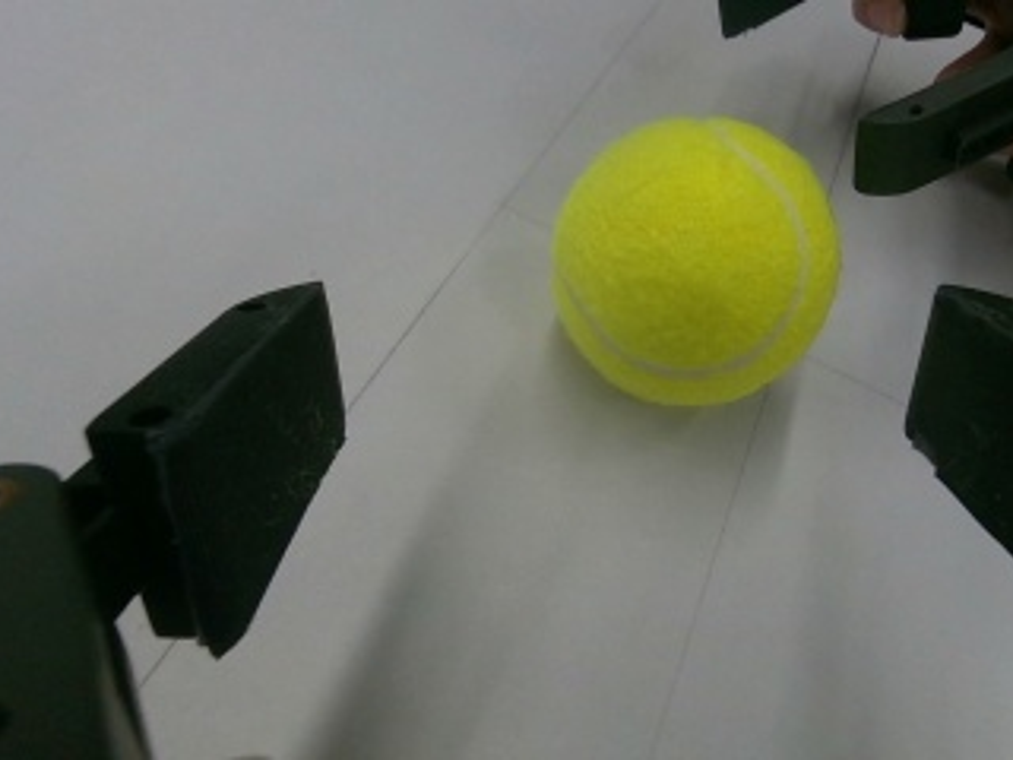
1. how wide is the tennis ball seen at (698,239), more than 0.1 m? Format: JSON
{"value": false}
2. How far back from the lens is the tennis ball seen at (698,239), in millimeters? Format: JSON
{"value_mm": 132}
